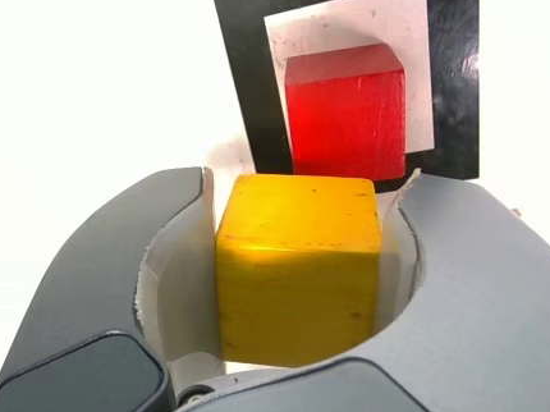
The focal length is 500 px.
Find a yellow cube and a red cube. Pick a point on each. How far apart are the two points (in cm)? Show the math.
Yellow cube: pixel (279, 300), depth ≈ 12.0 cm
Red cube: pixel (344, 92), depth ≈ 17.2 cm
Offset in the image plane ≈ 6.9 cm
Depth offset = 17.2 − 12.0 = 5.2 cm
Total distance = √(offset in the image plane² + depth offset²) = √(6.9² + 5.2²) = 8.6 cm
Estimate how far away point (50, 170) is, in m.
0.253
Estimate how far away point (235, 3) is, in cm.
19.8
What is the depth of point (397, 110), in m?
0.172
